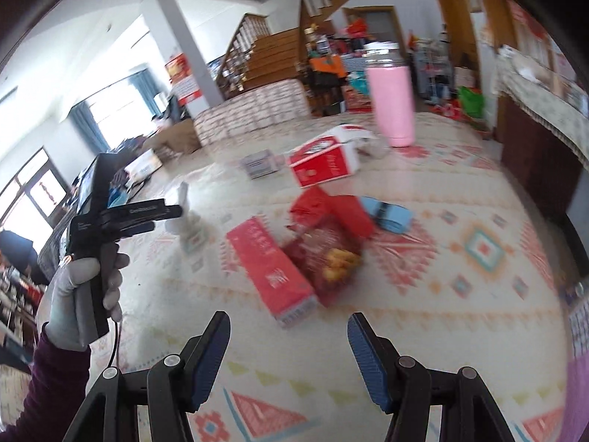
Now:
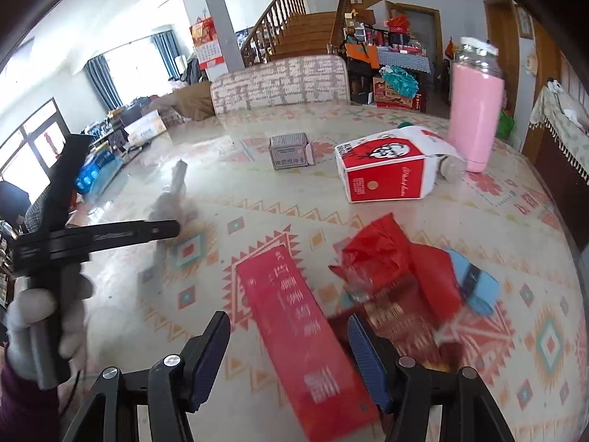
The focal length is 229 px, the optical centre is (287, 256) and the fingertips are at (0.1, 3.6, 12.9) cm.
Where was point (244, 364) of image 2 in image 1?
[235, 291]
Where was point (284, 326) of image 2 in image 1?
[254, 254]
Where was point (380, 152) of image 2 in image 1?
[312, 149]
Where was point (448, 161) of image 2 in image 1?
[367, 142]
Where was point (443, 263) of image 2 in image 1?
[354, 203]
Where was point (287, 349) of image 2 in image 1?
[255, 264]
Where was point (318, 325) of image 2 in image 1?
[274, 249]
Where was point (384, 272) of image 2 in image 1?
[315, 217]
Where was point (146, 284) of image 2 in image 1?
[166, 267]
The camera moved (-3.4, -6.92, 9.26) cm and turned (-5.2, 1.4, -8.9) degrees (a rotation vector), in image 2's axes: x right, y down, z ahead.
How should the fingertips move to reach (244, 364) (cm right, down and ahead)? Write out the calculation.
Same point in image 1: (235, 291)
Lens distortion: too large to triangulate
Estimated depth ≈ 14.5 cm
Right of the camera ≈ -3.0 cm
Down from the camera ≈ 7.6 cm
From the fingertips = (right, down, depth) - fingertips = (-3.0, 7.6, 14.5) - (0.1, 3.6, 12.9) = (-3.1, 4.0, 1.6) cm
Would closing now pinch that exact spot? no
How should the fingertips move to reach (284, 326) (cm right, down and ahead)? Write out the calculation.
Same point in image 1: (254, 254)
Lens distortion: small
With the camera's turn undone = (254, 254) rotated by (5.2, -1.4, 8.9) degrees = (250, 228)
Parallax in y = 228 - 326 = -98 px
Pixels from centre = 228 - 256 = -28 px
Depth = (focal length * move down - pixels from centre * move ahead) / parallax = (229 * (-6.92) - (-28) * 9.26) / (-98) = (-1584.68 - (-259.28)) / (-98) = -1325.4 / (-98) = 13.5 cm
Right of the camera ≈ -0.2 cm
Down from the camera ≈ 4.3 cm
From the fingertips = (right, down, depth) - fingertips = (-0.2, 4.3, 13.5) - (0.1, 3.6, 12.9) = (-0.3, 0.7, 0.6) cm
Would closing now pinch that exact spot? yes
